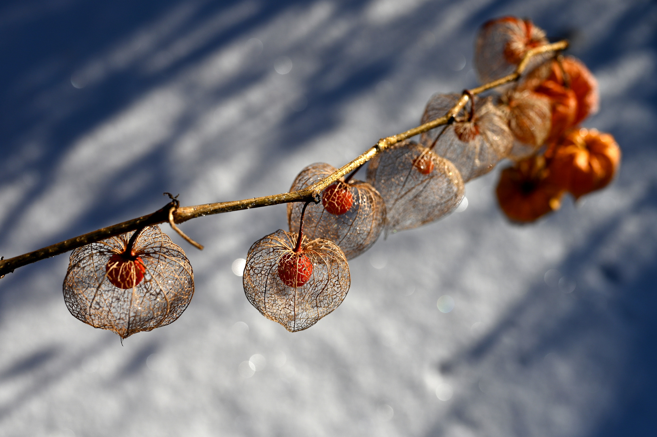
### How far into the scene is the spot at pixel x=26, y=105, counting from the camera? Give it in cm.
51.2 cm

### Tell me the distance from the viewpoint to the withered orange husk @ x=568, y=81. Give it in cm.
34.9 cm

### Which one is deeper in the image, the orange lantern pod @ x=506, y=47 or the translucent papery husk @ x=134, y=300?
the orange lantern pod

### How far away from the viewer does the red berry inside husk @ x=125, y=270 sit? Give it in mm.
239 mm

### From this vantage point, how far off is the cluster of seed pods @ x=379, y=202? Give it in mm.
270 mm

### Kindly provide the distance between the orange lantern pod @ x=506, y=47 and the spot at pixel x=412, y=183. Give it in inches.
4.5 in

